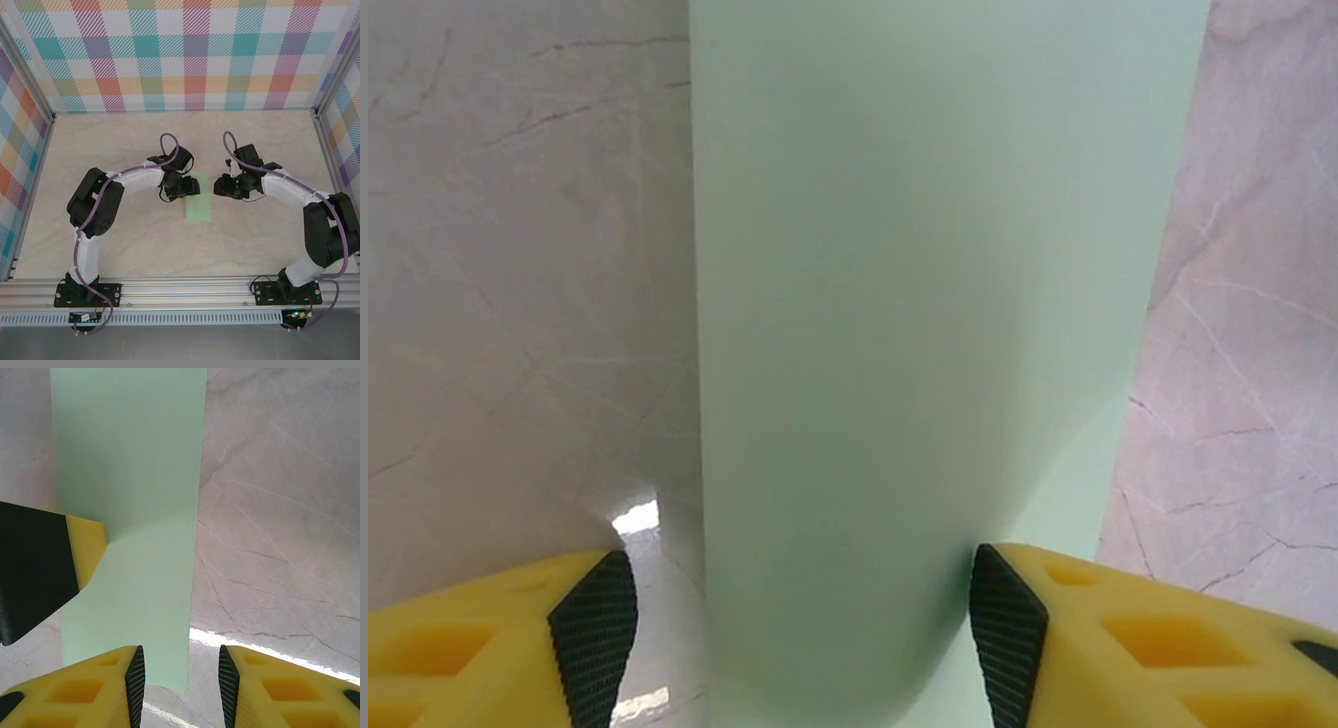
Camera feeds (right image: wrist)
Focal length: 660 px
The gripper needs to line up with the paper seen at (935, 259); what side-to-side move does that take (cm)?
2.0 centimetres right

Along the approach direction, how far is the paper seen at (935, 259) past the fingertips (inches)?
0.8 inches

